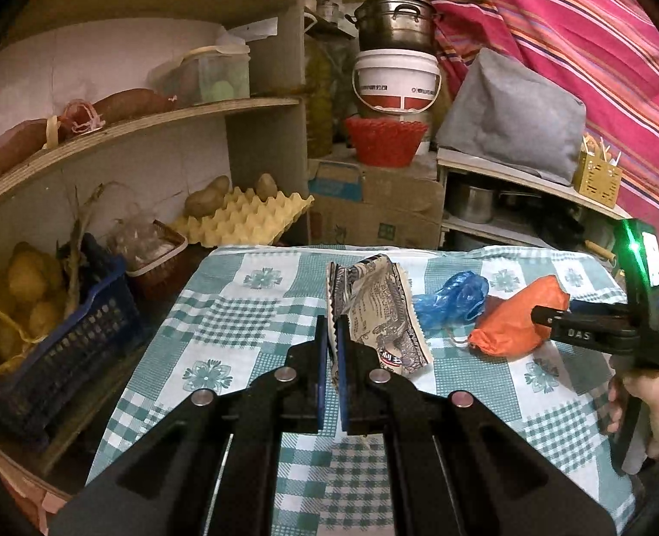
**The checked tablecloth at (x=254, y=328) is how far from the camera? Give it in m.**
About 0.255 metres from the camera.

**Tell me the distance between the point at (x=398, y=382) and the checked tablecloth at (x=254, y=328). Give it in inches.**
Estimated: 8.2 inches.

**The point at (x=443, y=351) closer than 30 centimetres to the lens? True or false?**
True.

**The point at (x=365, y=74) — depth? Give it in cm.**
70.1 centimetres or so.

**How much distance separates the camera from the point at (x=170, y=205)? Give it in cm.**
Its depth is about 56.4 centimetres.

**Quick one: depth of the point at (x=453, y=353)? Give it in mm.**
221 millimetres from the camera.

